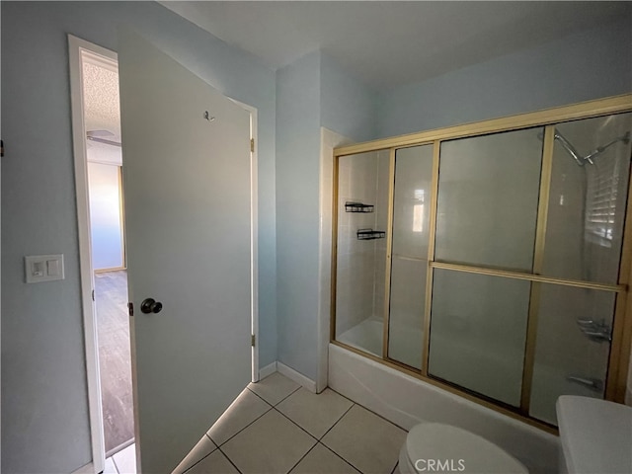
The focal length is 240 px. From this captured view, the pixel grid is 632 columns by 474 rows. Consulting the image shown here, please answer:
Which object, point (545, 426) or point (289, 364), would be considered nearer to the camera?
point (545, 426)

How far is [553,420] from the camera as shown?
123cm

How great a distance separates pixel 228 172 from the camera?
61.6 inches

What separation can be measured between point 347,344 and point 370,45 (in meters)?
2.17

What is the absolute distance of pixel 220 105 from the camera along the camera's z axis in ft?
4.86

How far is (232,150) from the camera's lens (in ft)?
5.20

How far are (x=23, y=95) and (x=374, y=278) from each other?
2.56 m

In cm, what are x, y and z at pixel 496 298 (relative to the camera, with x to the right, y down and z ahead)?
(131, 45, 176)

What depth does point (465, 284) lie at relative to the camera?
186cm

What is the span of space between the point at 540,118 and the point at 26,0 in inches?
89.5

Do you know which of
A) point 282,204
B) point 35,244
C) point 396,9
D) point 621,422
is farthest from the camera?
point 282,204

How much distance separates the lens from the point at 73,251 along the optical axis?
1134 mm

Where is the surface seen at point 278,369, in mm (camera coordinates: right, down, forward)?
(-325, 1164, 2129)

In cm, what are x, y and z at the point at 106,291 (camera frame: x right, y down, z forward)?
(-354, 93, 410)

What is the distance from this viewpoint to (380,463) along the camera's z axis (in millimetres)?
1333

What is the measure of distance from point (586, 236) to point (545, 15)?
1.27m

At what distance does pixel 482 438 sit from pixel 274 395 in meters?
1.35

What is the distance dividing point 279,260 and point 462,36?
6.55 ft

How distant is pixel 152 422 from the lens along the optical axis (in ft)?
3.82

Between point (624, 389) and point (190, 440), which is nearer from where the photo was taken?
point (624, 389)

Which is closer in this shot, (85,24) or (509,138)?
(85,24)

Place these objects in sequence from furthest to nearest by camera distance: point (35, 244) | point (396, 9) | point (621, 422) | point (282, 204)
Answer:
point (282, 204) > point (396, 9) > point (35, 244) > point (621, 422)

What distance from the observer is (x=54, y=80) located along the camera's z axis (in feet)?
3.44
